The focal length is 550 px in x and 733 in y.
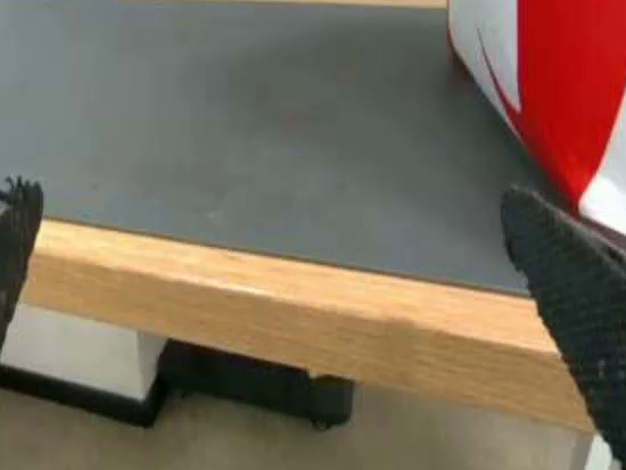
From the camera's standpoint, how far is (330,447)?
1.222 metres

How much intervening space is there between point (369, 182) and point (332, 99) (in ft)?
0.343

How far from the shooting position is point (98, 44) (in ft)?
1.618

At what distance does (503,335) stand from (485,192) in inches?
3.23

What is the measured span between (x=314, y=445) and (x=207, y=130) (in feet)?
3.106

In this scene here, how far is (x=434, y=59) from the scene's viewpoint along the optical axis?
0.483 m

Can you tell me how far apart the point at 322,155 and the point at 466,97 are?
138 mm

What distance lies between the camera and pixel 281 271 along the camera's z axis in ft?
0.889

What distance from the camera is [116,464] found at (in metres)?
1.146

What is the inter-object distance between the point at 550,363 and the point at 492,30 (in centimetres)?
13.6

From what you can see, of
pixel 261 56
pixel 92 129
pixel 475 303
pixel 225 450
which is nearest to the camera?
pixel 475 303

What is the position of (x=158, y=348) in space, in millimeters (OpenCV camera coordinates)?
(-363, 200, 1274)

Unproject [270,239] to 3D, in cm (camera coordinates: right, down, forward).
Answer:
(-2.2, 0.1, 28.2)

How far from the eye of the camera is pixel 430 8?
0.604m

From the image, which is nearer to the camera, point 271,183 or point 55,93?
point 271,183

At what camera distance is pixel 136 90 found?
412 mm

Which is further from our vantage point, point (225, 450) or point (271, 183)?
point (225, 450)

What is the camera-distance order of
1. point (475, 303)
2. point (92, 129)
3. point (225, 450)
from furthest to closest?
point (225, 450), point (92, 129), point (475, 303)

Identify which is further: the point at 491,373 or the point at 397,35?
the point at 397,35

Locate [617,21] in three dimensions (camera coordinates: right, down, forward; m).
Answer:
(0.121, -0.065, 0.240)

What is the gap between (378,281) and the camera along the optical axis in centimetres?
27.0

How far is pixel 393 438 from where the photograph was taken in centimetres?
124.9

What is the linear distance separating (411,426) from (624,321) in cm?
122.8
